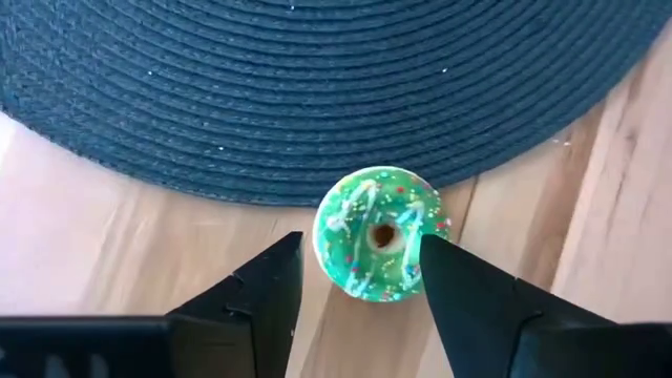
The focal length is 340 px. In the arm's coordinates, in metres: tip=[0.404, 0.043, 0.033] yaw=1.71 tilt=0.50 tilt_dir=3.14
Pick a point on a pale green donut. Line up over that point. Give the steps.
Pale green donut: pixel (379, 210)
Spot straight below the gripper: (367, 250)
Error right in the picture ≈ 0.005 m
Error up in the picture ≈ 0.013 m
Picture right, in the arm's axes = (cos(yaw), sin(yaw)) = (cos(1.71), sin(1.71)) = (-0.139, 0.990)
Picture up, in the arm's axes = (-sin(yaw), cos(yaw)) = (-0.990, -0.139)
Move = error right × picture right + error up × picture up = 0.005 × (-0.139, 0.990) + 0.013 × (-0.990, -0.139) = (-0.014, 0.003) m
New position = tip + move = (0.404, 0.043) + (-0.014, 0.003) = (0.390, 0.046) m
Length of the move = √((-0.014)² + 0.003²) = 0.014 m
Lined up before the move (within 0.02 m)? 0.014 < 0.02, so yes
